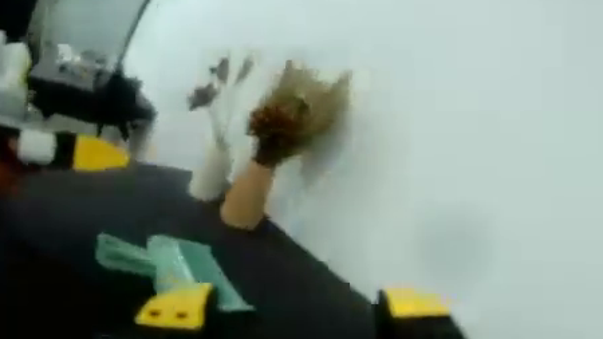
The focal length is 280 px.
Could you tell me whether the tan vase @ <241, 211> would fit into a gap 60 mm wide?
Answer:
No
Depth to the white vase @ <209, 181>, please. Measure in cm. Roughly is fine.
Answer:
Roughly 60 cm
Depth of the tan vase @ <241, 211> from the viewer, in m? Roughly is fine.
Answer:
Roughly 0.54 m
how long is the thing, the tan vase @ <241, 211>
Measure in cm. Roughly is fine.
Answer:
Roughly 13 cm
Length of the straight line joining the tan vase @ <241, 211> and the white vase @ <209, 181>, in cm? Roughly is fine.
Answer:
Roughly 11 cm
